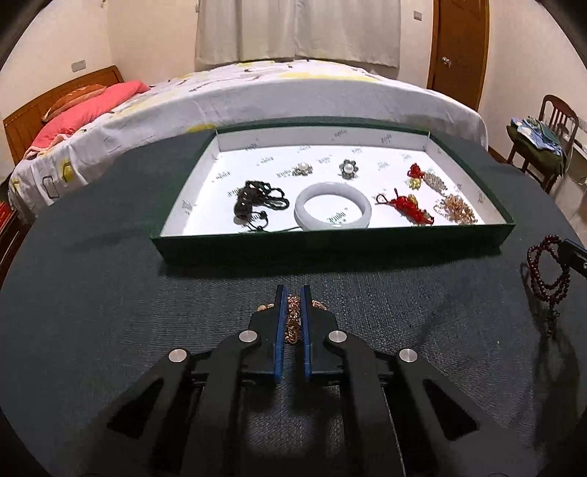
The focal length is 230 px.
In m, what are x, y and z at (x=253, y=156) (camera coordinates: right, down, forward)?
(-0.053, -0.107, 0.284)

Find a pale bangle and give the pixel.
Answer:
(333, 205)

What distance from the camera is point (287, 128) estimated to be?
286 millimetres

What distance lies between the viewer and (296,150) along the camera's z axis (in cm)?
29.1

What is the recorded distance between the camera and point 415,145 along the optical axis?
0.297 m

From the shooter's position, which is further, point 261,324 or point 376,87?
point 376,87

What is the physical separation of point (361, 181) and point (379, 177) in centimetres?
2.7

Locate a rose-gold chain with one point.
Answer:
(292,319)

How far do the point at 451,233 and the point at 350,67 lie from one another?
4.866 ft

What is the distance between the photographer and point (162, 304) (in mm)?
141

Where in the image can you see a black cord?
[256, 202]

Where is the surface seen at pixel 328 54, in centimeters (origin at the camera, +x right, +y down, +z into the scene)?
(27.1, -141.2, 131.0)

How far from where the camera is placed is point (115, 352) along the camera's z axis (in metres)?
0.110

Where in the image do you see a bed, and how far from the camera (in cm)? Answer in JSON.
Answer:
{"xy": [256, 95], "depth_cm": 43.7}

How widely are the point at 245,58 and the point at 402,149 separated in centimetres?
167.9

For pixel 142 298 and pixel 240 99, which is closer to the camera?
pixel 142 298

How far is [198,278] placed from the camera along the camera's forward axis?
15.7 cm

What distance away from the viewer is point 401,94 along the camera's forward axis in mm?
431

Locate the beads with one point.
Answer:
[546, 264]

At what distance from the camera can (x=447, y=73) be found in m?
1.365

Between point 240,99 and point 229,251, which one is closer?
point 229,251

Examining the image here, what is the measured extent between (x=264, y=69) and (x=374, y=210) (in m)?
0.943

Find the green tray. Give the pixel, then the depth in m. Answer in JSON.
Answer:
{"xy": [330, 243], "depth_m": 0.147}
